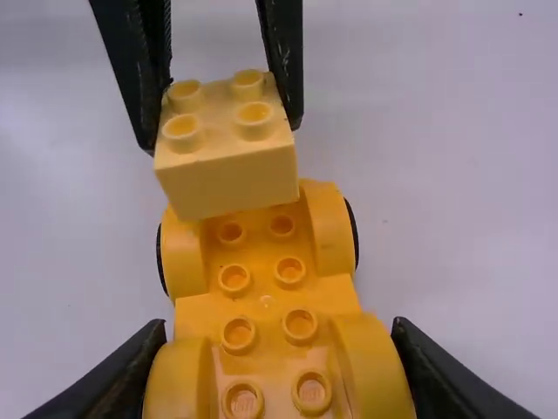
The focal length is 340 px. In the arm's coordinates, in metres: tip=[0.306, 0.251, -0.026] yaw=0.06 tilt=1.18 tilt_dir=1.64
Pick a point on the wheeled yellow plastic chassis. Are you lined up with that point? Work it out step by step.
Wheeled yellow plastic chassis: pixel (264, 291)
Where the gripper would land, going straight down: (282, 339)
Gap right in the picture ~ -0.004 m
Gap up in the picture ~ 0.009 m
Picture right, in the arm's axes = (cos(yaw), sin(yaw)) = (cos(0.06), sin(0.06)) = (0.998, 0.060)
Picture up, in the arm's axes = (-sin(yaw), cos(yaw)) = (-0.060, 0.998)
Move = gap right * picture right + gap up * picture up = -0.004 * (0.998, 0.060) + 0.009 * (-0.060, 0.998) = (-0.005, 0.009) m
New position = tip + move = (0.306, 0.251) + (-0.005, 0.009) = (0.301, 0.260) m
Distance to move = sqrt((-0.005)**2 + 0.009**2) = 0.010 m
Lined up (within 0.02 m)? 0.010 < 0.02, so yes
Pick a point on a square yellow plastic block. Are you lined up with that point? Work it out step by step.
Square yellow plastic block: pixel (232, 178)
Where the gripper would land, going straight down: (282, 339)
Gap right in the picture ~ -0.011 m
Gap up in the picture ~ 0.024 m
Picture right, in the arm's axes = (cos(yaw), sin(yaw)) = (cos(0.06), sin(0.06)) = (0.998, 0.060)
Picture up, in the arm's axes = (-sin(yaw), cos(yaw)) = (-0.060, 0.998)
Move = gap right * picture right + gap up * picture up = -0.011 * (0.998, 0.060) + 0.024 * (-0.060, 0.998) = (-0.012, 0.023) m
New position = tip + move = (0.306, 0.251) + (-0.012, 0.023) = (0.294, 0.274) m
Distance to move = sqrt((-0.012)**2 + 0.023**2) = 0.026 m
Lined up (within 0.02 m)? 0.026 >= 0.02, so no
